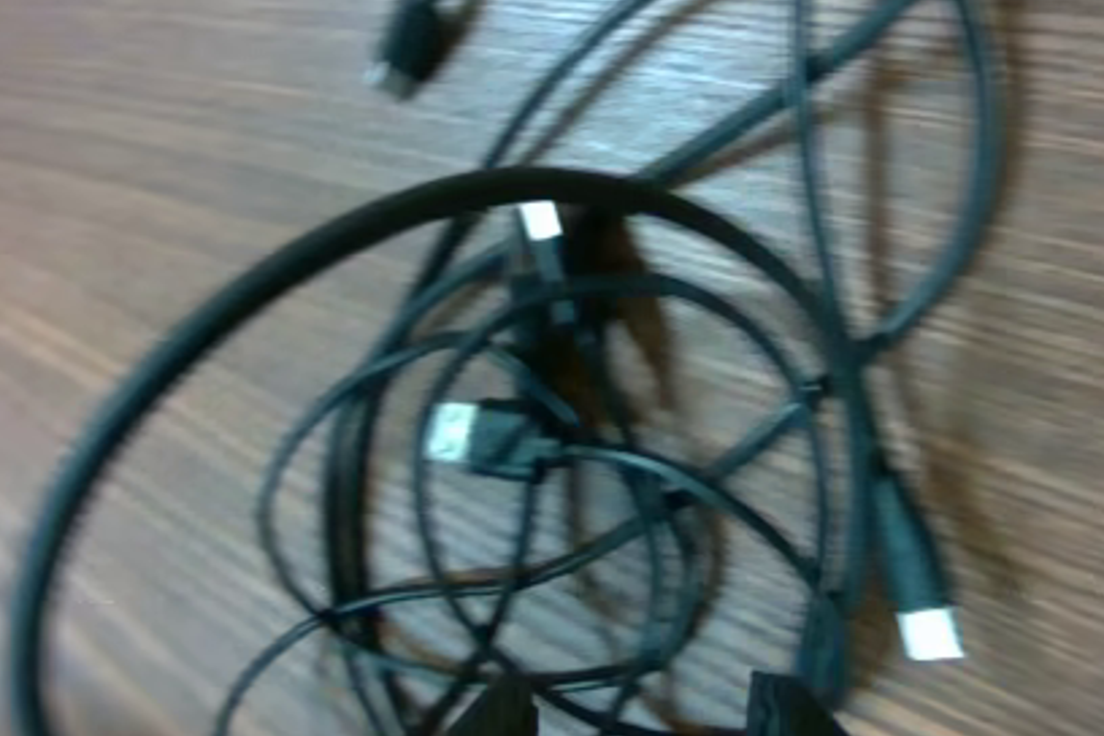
Does the plug at (488, 437) have a width larger than 2.8 cm? Reply YES or NO.
=> NO
For this image, determine the depth of the plug at (488, 437). Answer in cm. Round it.
=> 17 cm
